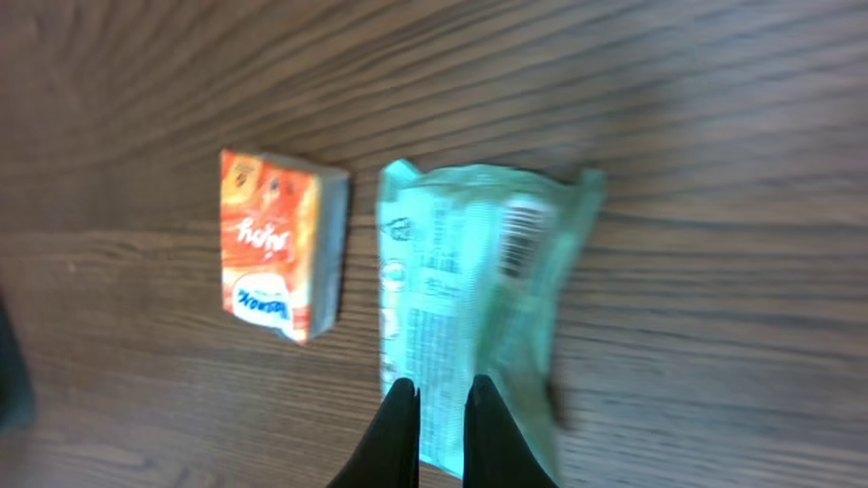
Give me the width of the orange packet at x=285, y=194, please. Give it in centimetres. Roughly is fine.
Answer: 5 cm
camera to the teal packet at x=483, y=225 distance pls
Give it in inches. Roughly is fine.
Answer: 6 in
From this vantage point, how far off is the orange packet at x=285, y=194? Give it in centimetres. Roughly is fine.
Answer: 17 cm
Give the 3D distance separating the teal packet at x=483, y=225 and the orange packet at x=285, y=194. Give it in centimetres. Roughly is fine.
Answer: 8 cm
